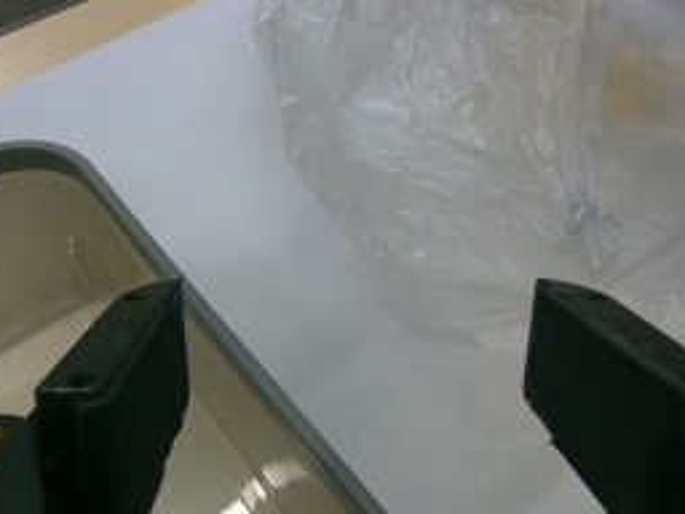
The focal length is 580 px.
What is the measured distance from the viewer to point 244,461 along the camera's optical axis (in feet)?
0.742

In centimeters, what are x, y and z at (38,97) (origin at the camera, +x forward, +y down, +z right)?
(36.7, -10.3, -19.7)

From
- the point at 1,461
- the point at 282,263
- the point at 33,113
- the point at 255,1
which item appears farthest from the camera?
the point at 255,1

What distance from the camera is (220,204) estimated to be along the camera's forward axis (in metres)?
0.311

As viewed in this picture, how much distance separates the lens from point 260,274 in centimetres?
28.4

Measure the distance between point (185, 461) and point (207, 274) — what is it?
0.306 feet

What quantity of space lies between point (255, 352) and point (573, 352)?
18.8cm

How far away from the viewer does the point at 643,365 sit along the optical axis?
0.074 m

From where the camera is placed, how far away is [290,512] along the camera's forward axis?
0.696ft

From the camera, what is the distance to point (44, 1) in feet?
5.667

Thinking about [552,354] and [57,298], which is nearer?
[552,354]

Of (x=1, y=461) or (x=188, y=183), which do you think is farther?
(x=188, y=183)

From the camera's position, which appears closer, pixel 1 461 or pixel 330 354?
pixel 1 461

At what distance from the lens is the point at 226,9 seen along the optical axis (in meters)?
0.429

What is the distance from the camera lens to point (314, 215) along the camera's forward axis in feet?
1.008

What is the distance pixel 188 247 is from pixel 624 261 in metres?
0.217

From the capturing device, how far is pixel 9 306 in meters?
0.251

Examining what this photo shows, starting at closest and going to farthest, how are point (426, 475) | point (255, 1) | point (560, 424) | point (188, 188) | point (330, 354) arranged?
point (560, 424), point (426, 475), point (330, 354), point (188, 188), point (255, 1)

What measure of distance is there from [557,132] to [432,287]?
5.16 inches

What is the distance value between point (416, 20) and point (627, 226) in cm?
18.2

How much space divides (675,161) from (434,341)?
0.182 metres

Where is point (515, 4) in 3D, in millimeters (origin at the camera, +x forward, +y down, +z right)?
(168, -71, 48)

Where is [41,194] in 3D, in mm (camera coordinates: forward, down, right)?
(224, -25, -120)
